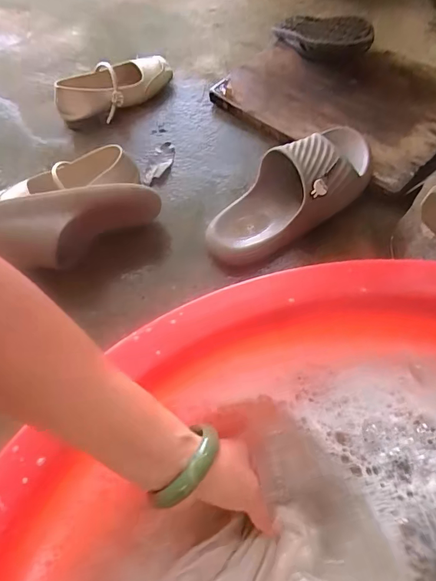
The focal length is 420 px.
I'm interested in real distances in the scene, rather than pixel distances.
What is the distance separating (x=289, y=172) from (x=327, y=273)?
0.852ft

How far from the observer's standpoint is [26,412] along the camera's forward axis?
0.916ft

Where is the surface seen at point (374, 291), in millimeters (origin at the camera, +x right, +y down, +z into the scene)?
(135, 1, 364)

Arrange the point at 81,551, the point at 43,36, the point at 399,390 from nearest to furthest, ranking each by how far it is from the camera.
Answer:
the point at 81,551 < the point at 399,390 < the point at 43,36

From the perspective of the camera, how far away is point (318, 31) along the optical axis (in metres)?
0.766

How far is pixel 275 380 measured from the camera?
0.402 m

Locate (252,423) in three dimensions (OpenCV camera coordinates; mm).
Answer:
(31, 120, 381)

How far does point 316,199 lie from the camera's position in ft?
1.821

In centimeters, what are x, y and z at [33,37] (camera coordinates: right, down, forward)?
(-37.5, -51.4, 85.8)

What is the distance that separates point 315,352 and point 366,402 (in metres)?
0.062

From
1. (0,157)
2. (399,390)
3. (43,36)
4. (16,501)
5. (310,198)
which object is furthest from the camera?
(43,36)

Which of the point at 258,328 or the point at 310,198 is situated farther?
the point at 310,198

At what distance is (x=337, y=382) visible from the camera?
38.8 centimetres

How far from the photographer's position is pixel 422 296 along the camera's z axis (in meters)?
0.362

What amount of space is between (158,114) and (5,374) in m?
0.602

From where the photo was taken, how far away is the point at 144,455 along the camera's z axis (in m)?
0.297

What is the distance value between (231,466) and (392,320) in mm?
188

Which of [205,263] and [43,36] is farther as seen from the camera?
[43,36]

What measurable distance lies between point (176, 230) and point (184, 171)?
0.111 m

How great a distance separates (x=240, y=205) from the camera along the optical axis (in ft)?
2.017

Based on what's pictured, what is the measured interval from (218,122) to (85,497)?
61.1cm

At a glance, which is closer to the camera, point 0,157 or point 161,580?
point 161,580

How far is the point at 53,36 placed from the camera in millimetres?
871
